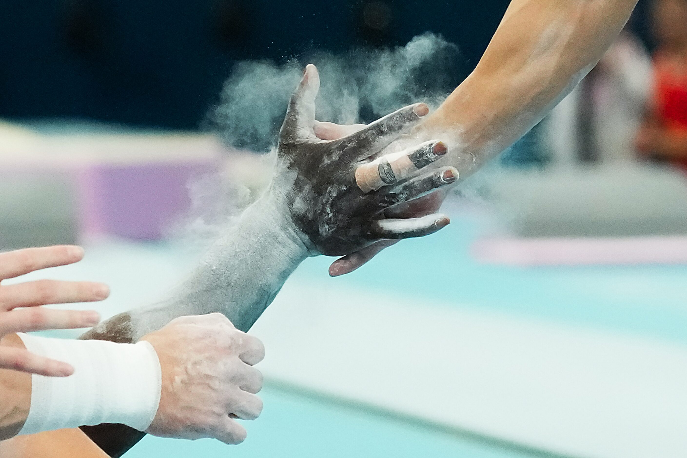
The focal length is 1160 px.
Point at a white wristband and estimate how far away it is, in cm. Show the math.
Location: (94, 384)
Edge pixels: (31, 391), (161, 380)
Size in pixels = sqrt((161 - 31)**2 + (391 - 380)**2) = 130 px
Real size ~ 9.5 cm
Distance = focal length * real size / size in pixels = 1160 * 9.5 / 130 = 84.8 cm
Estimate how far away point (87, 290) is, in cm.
81.7
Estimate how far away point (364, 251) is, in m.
1.023
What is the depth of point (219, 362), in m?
0.886
